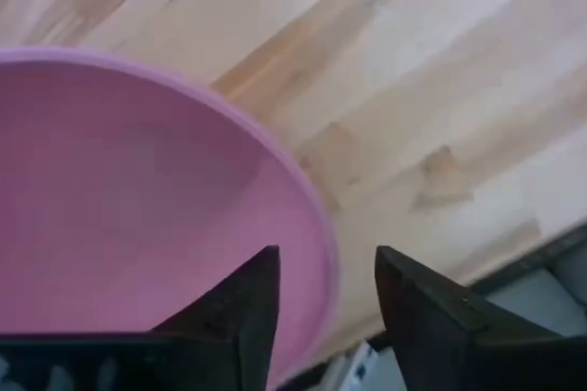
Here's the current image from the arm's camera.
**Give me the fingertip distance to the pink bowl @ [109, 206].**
roughly 11.3 centimetres

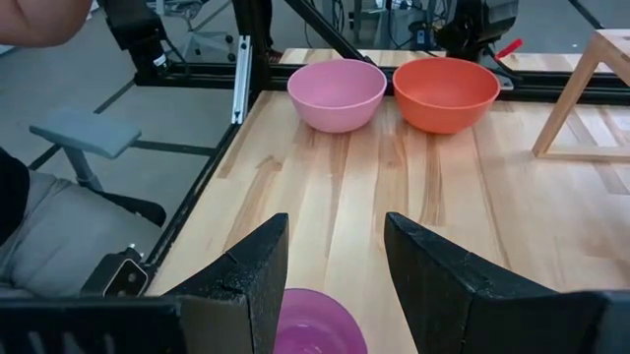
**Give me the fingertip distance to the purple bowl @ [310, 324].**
roughly 23.2 centimetres

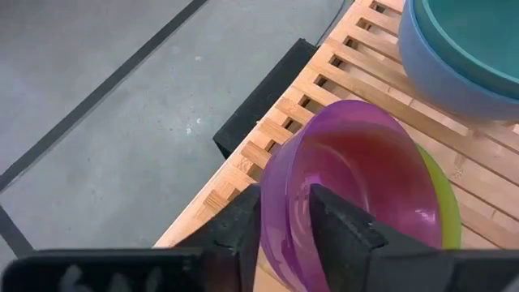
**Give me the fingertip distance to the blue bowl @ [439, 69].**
roughly 14.2 centimetres

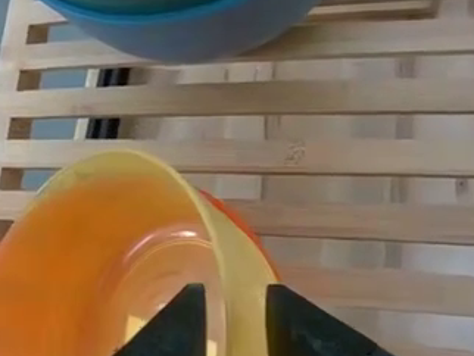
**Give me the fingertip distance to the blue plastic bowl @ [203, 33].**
roughly 9.3 centimetres

